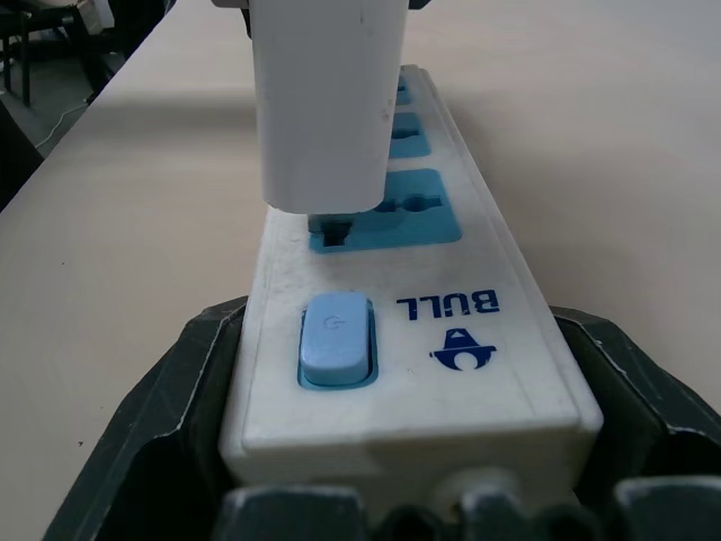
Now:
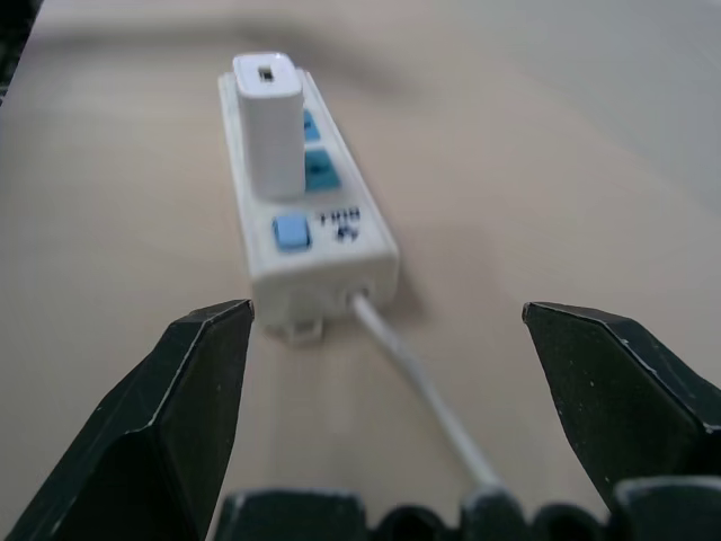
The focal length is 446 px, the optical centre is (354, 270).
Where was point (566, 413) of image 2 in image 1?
on the gripper
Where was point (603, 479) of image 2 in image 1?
on the gripper
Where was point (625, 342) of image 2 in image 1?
on the gripper
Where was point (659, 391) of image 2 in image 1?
on the gripper
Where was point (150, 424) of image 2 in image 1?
on the gripper
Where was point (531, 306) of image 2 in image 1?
on the gripper
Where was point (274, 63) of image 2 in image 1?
moved
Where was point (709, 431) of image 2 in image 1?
on the gripper
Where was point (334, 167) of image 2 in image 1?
moved
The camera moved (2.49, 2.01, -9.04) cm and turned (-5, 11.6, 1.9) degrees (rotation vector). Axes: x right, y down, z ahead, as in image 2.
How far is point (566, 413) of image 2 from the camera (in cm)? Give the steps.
Match in image 1: it moves with the camera, so can't triangulate
Depth: about 8.7 cm
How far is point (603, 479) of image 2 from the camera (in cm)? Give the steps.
Match in image 1: it moves with the camera, so can't triangulate
Depth: about 7.4 cm
